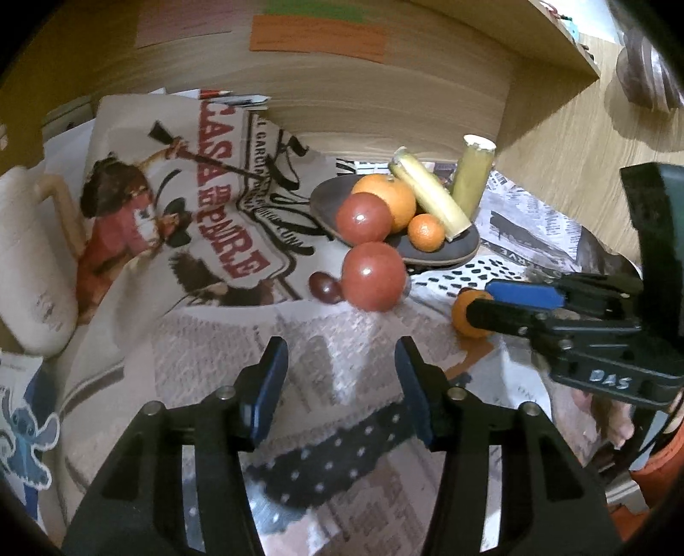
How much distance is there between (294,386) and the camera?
128 mm

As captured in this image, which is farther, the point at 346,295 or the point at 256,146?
the point at 256,146

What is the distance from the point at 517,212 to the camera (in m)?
0.416

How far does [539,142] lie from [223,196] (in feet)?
1.843

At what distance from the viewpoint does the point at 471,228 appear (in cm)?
28.4

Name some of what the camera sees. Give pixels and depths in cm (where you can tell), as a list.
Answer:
- tomato (373, 276): 16.8 cm
- cream mug (32, 265)
- grape (325, 287): 18.6 cm

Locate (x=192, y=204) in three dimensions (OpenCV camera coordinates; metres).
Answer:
(-0.155, -0.073, 0.234)

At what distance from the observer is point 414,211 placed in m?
0.246

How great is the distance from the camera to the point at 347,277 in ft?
0.576

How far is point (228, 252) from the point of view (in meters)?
0.219

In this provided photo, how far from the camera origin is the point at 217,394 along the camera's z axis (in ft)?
0.243

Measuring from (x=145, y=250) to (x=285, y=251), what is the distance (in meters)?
0.136

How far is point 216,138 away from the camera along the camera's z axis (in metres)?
0.220

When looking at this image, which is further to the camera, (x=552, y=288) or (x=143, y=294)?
(x=143, y=294)

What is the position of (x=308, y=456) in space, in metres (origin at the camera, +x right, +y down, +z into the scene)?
(-0.015, 0.083, 0.099)

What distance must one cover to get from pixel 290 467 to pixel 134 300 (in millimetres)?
163

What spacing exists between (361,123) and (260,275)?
32.0cm
